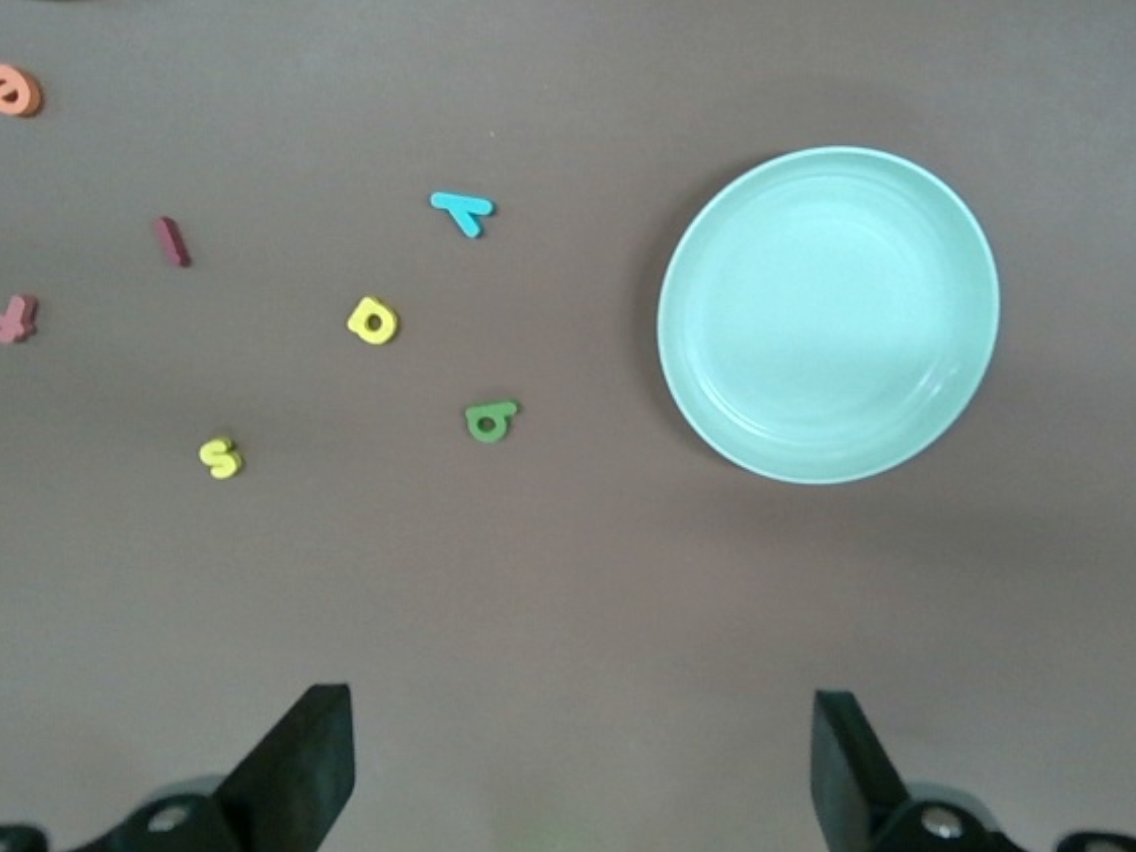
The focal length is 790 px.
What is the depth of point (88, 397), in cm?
49.6
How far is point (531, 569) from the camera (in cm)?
53.4
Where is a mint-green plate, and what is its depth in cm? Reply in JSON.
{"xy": [831, 298], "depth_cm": 47.2}
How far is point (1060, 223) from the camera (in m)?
0.462
